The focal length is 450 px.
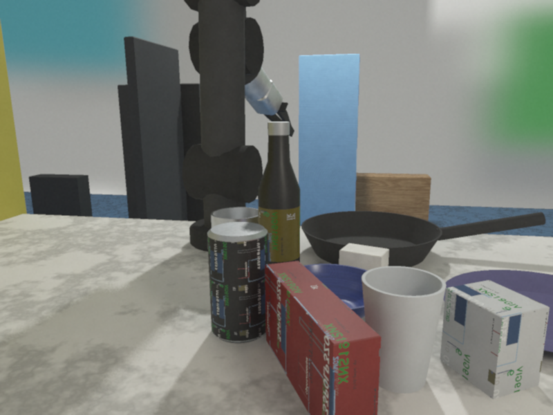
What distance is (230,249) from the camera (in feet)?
1.506

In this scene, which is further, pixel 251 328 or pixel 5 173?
pixel 5 173

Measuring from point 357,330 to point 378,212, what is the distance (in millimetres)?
579

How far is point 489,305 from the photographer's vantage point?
1.297ft

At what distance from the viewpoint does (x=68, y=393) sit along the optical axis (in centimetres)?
40.4

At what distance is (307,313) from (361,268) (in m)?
0.258

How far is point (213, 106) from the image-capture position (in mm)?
763

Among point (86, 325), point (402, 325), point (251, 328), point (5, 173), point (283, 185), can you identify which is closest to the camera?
point (402, 325)

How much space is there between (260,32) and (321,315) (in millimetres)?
679

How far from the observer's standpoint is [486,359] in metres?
0.393

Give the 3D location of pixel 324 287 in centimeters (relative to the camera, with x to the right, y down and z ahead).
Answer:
(4.4, 7.4, 41.1)

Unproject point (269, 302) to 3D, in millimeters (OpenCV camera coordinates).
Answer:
(-7, 99, 464)

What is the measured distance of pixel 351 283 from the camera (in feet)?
1.967

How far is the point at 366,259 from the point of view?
0.621 metres

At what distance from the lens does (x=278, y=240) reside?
61.5 centimetres

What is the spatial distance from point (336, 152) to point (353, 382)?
2.691m

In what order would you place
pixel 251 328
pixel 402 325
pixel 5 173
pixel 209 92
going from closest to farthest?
pixel 402 325 → pixel 251 328 → pixel 209 92 → pixel 5 173

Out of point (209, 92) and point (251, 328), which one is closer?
point (251, 328)

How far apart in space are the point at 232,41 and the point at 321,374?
586 mm

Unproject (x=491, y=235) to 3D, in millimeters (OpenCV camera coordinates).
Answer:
(425, 55, 878)

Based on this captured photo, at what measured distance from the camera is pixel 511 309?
0.387 m

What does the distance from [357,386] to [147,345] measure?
0.255 m

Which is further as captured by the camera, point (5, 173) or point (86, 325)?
point (5, 173)
